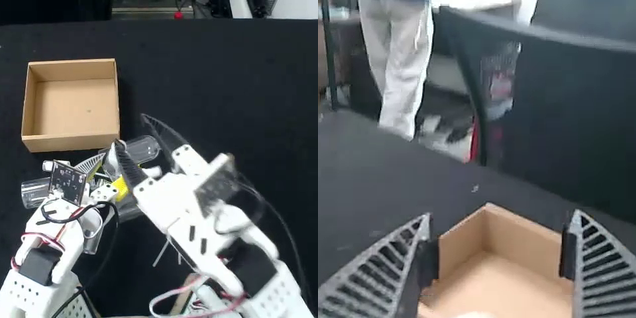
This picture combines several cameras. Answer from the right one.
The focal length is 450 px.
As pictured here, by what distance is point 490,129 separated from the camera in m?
0.925

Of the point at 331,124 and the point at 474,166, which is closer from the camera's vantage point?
the point at 474,166

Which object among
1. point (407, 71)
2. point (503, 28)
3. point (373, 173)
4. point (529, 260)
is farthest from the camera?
point (407, 71)

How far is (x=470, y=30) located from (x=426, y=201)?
0.341m

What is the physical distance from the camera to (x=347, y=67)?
7.104 feet

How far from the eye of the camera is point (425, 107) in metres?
2.592

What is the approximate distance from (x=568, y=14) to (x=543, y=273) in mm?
448

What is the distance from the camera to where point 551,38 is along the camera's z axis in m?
0.656

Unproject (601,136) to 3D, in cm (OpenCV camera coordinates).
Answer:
(19.8, -3.5, 72.6)

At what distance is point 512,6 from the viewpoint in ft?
7.325

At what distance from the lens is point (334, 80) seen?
194.2cm

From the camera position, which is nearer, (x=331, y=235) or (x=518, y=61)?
(x=331, y=235)

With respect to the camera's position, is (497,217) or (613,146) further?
(613,146)

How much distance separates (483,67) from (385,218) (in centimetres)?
40.2

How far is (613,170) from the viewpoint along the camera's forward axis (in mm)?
746

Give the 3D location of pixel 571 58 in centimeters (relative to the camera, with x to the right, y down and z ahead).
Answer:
(13.8, -14.7, 66.3)

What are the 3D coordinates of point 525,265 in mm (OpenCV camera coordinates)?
(47, 102, 441)

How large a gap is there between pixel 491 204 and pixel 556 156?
28.5 centimetres

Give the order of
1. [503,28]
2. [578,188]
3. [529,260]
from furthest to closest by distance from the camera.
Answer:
[578,188] > [503,28] > [529,260]

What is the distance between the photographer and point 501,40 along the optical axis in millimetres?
714

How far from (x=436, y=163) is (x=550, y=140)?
0.246m

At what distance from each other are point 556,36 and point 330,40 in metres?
1.479

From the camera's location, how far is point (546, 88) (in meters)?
0.729
